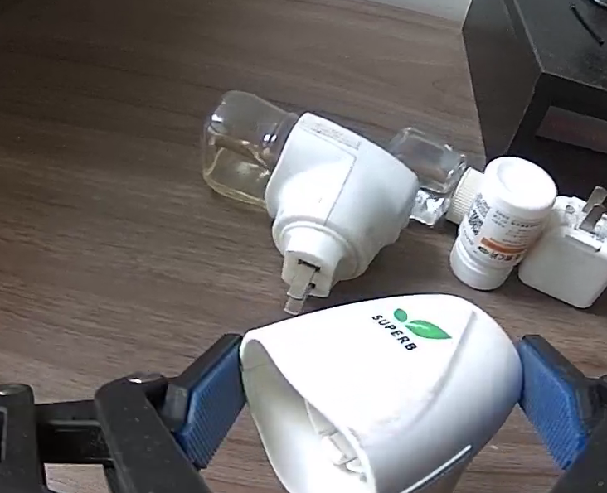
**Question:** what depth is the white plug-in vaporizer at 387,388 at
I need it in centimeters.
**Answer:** 11.5 cm

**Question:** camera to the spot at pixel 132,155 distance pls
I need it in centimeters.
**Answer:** 29.9 cm

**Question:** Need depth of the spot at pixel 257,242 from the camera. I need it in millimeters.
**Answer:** 275 mm

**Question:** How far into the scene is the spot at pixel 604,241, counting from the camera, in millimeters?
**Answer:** 249 mm

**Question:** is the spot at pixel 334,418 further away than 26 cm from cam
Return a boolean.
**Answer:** false

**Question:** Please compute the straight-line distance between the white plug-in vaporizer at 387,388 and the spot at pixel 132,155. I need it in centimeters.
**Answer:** 22.2 cm

